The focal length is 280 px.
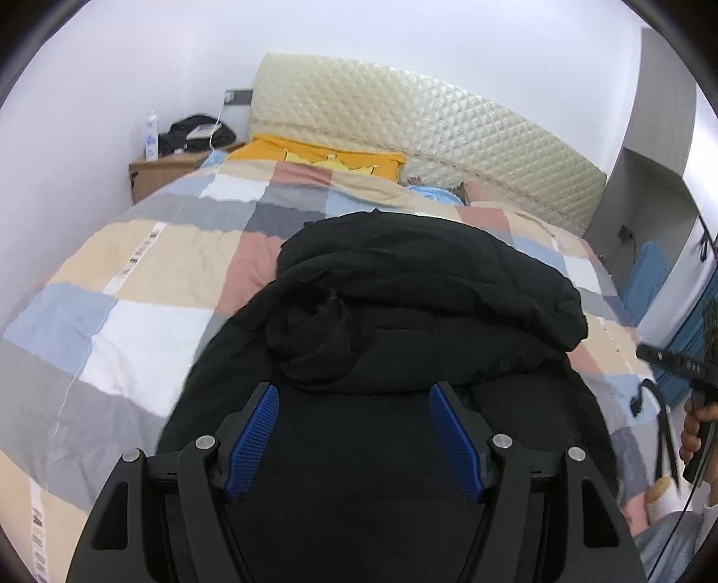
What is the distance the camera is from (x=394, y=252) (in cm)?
29.7

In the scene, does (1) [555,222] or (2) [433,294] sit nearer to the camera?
(2) [433,294]

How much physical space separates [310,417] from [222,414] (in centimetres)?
7.9

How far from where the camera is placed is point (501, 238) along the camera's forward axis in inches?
31.39

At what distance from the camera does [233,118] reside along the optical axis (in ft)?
3.364

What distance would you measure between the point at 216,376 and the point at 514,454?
0.237 m

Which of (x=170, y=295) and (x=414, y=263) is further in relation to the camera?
(x=170, y=295)

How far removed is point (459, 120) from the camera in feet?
2.906

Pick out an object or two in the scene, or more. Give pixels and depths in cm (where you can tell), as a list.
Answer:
- grey cabinet (646, 179)
- checked quilt (148, 269): 38.0 cm
- yellow pillow (314, 154): 85.9 cm
- wooden nightstand (166, 172): 81.3 cm
- large black padded jacket (417, 305): 29.7 cm
- quilted cream headboard (426, 130): 93.2 cm

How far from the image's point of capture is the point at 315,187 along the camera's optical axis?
0.740 metres

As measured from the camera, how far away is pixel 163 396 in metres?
0.243

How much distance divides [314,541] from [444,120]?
1.283 m

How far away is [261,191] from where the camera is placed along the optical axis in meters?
0.680

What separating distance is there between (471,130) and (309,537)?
4.280 feet

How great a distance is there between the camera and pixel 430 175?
1050 millimetres

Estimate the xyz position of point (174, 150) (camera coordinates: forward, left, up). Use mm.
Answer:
(854, 787, 707)

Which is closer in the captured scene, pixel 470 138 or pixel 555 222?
pixel 470 138

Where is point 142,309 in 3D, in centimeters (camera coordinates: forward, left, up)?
(32.0, 31.4, 0.6)
